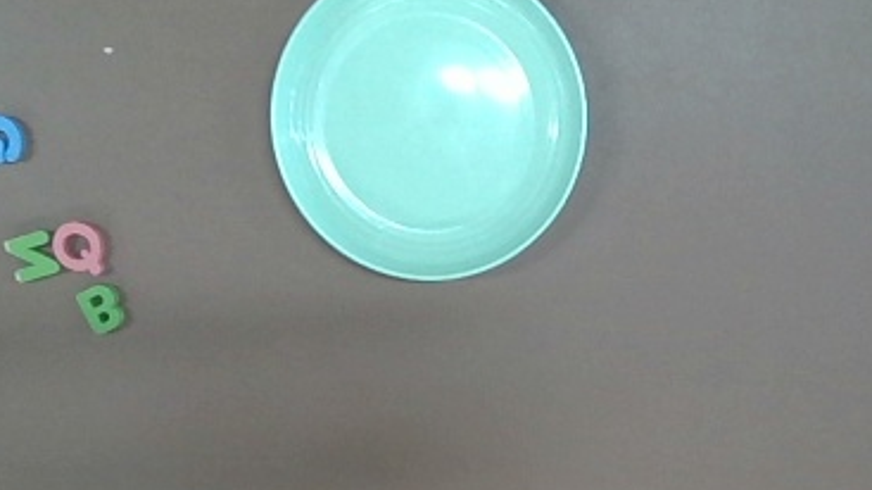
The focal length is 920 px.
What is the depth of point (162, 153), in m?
0.606
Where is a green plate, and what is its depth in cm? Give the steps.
Location: (428, 93)
Edges: (272, 117), (585, 117)
Size in pixels = 585 - 272 = 313 px
Real size ≈ 20.2 cm
Distance = focal length × real size / size in pixels = 920 × 20.2 / 313 = 59.4 cm
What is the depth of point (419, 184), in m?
0.605
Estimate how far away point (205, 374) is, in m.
0.641
